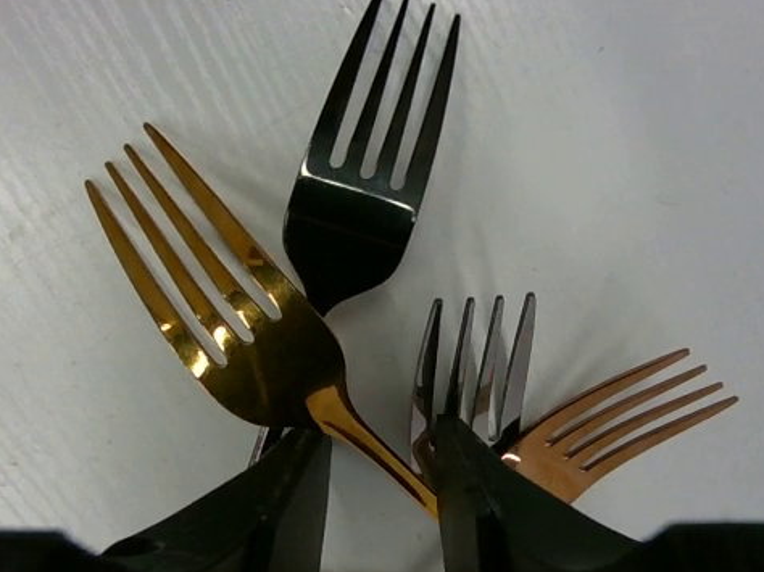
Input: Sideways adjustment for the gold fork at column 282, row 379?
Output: Just about 0.8 in to the left.
